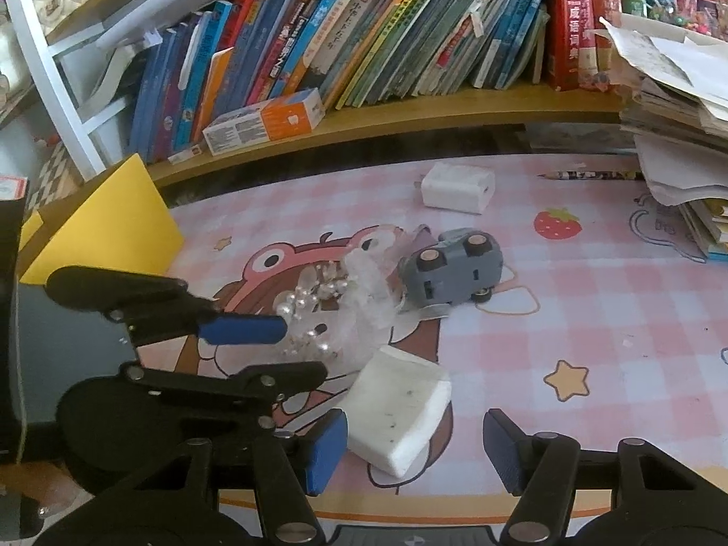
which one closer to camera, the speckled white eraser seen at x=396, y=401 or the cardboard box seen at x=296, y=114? The speckled white eraser
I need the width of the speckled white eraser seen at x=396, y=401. ~1.8 inches
